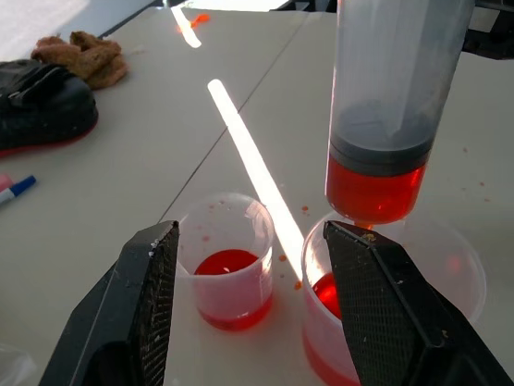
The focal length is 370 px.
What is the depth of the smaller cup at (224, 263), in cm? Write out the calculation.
Actual size ≈ 10.8 cm
Endpoints: (223, 328), (227, 193)
Size in pixels = √((227 − 223)² + (328 − 193)²) = 135 px
Distance = focal length × actual size ÷ size in pixels = 370 × 10.8 ÷ 135 = 29.6 cm
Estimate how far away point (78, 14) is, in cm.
89.2
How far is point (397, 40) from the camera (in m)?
0.107
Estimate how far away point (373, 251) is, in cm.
7.5
